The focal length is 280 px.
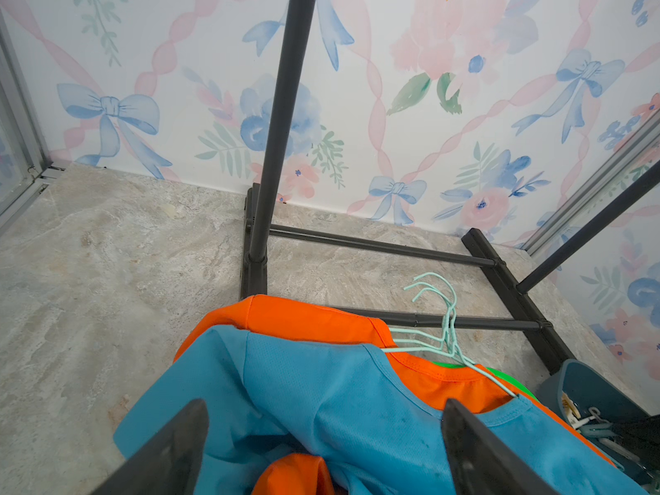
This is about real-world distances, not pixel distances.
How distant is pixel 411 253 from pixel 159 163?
1.705 feet

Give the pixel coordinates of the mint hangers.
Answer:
[445, 326]

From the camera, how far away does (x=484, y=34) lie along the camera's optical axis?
485mm

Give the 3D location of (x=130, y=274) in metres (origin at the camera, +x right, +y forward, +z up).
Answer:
(-0.269, 0.368, -0.035)

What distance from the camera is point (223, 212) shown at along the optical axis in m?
0.510

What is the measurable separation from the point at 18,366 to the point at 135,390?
11.1 centimetres

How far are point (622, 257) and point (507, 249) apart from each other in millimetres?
233

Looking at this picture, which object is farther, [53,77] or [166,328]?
[53,77]

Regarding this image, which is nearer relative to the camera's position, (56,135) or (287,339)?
(287,339)

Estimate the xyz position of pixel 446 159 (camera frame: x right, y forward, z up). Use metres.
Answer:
(0.263, 0.632, 0.184)

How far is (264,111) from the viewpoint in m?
0.500

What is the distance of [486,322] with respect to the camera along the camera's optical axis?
50.3 cm

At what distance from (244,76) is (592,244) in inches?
35.76

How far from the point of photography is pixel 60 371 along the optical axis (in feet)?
0.904

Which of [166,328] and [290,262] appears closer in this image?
[166,328]

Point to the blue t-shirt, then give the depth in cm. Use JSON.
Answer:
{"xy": [321, 386], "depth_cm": 21.4}

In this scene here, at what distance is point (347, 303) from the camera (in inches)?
18.13

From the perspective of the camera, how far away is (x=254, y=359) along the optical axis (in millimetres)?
205

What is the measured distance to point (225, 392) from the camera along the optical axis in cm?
21.2
